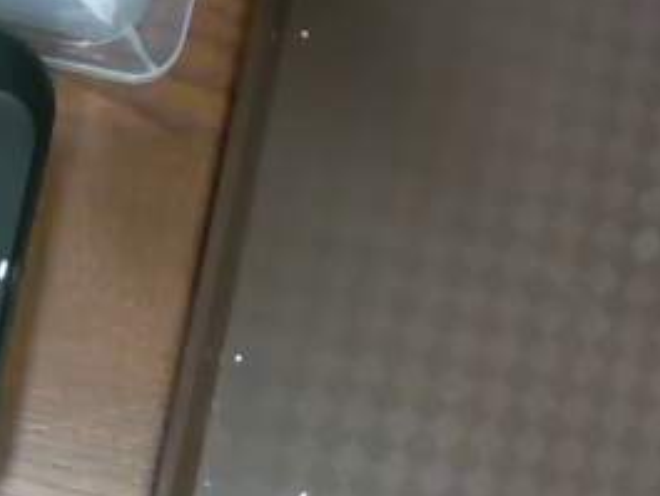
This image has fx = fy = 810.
The surface at x=195, y=213 is at a depth of 30.0 cm.
The vector from the surface at x=210, y=218 to the surface at x=501, y=467 has a length of 14.9 cm.
The vector from the surface at x=195, y=213 to the surface at x=367, y=11 has a length of 10.4 cm.
The camera sees the surface at x=367, y=11 at a depth of 32.5 cm.
The surface at x=287, y=262 appears at a camera distance of 30.6 cm.
A straight line from the surface at x=287, y=262 to the surface at x=332, y=100 would be 6.5 cm long.
The camera sees the surface at x=183, y=250 at a depth of 29.7 cm.
